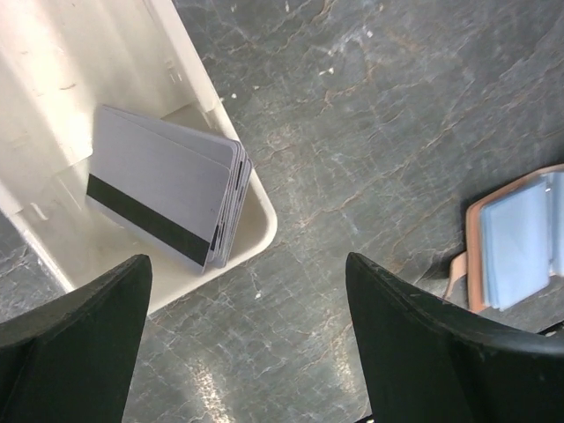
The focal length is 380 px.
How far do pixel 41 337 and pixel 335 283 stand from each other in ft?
0.751

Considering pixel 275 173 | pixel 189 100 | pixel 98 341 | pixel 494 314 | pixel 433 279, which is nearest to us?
pixel 98 341

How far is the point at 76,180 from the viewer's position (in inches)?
7.79

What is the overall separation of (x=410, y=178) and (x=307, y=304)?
0.115 m

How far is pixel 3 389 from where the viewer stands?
56mm

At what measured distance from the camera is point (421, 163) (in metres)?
0.271

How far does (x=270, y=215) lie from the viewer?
0.178 metres

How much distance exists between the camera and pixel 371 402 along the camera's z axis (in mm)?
119

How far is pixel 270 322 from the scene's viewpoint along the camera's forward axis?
27.2 centimetres

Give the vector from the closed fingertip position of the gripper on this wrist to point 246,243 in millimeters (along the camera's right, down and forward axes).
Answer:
(-3, -4, 32)

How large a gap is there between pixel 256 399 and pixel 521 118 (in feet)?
0.938

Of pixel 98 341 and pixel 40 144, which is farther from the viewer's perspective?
pixel 40 144

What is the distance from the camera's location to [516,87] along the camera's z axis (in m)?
0.277

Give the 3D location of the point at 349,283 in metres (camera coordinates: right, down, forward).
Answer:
(0.025, 0.027, 0.143)

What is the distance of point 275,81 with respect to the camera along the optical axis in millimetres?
220

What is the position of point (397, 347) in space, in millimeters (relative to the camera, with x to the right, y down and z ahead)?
(29, 34, 98)

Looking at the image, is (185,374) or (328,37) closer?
(328,37)

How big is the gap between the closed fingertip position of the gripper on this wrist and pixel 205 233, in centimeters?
2.6

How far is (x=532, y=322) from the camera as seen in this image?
36.8cm

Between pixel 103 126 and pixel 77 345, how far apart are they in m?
0.136

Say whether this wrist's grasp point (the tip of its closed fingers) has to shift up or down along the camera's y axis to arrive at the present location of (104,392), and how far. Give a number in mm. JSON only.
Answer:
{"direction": "down", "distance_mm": 29}

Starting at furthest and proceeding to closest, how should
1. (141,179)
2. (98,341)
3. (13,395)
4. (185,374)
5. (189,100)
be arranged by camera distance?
(185,374)
(189,100)
(141,179)
(98,341)
(13,395)

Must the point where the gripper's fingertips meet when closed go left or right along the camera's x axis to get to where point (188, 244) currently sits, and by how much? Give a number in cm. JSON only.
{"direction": "left", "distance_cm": 2.8}

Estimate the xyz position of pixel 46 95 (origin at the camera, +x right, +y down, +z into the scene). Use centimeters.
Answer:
(-11.8, -5.8, 18.1)

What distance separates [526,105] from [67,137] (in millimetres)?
304

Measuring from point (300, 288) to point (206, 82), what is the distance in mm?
167
